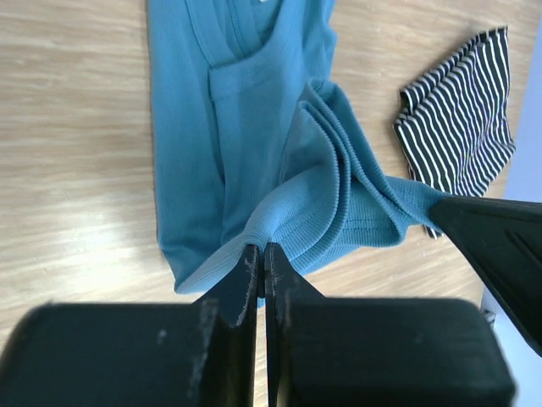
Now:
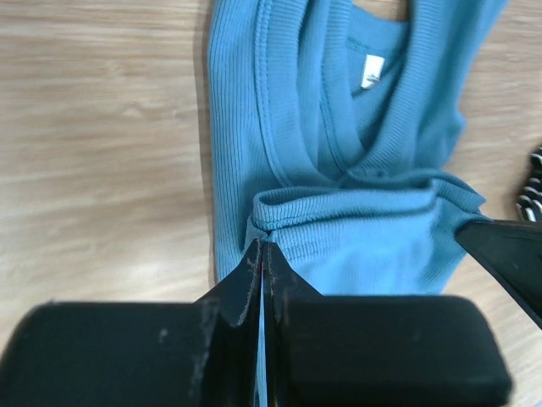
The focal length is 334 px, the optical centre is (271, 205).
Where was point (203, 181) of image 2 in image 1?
[138, 49]
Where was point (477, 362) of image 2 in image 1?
on the gripper
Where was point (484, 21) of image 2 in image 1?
out of view
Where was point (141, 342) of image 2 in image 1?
on the gripper
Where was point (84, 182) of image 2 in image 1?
[47, 28]
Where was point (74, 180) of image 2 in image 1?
[39, 24]
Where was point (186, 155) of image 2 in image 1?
[125, 26]
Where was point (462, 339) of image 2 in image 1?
on the gripper
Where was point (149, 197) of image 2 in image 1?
[96, 52]
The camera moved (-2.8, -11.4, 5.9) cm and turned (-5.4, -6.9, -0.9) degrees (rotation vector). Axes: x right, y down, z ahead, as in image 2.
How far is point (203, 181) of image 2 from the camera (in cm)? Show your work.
In image 1: (138, 49)
Lens distortion: small
Without the rotation = (138, 49) rotated by (5.4, 6.9, 0.9) degrees = (180, 14)
Shift in y = 14 − 181 = -167 px
Pixels from centre = 14 − 205 = -191 px
Depth = (focal length × move down − pixels from centre × move ahead) / shift = (334 × (-11.4) − (-191) × 5.9) / (-167) = (-3807.6 − (-1126.9)) / (-167) = -2680.7 / (-167) = 16.1 cm
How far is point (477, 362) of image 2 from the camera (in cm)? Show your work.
In image 1: it moves with the camera, so can't triangulate
Depth by eye ≈ 3.0 cm
